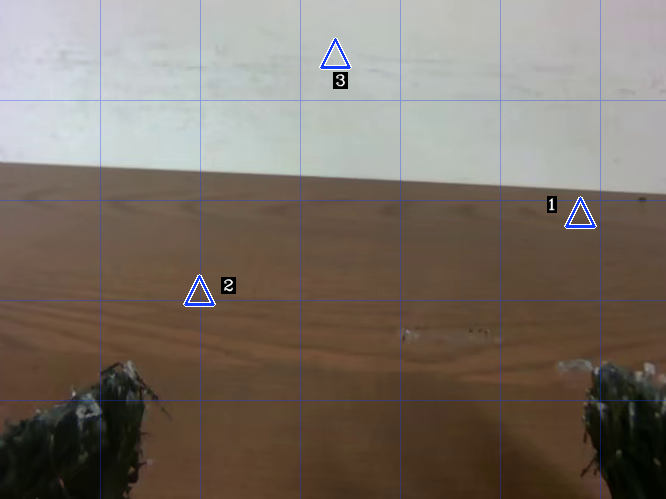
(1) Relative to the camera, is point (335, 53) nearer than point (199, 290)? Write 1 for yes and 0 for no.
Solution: 0
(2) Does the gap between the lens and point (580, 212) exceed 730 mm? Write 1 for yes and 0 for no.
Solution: 0
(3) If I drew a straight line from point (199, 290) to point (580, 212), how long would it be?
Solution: 442 mm
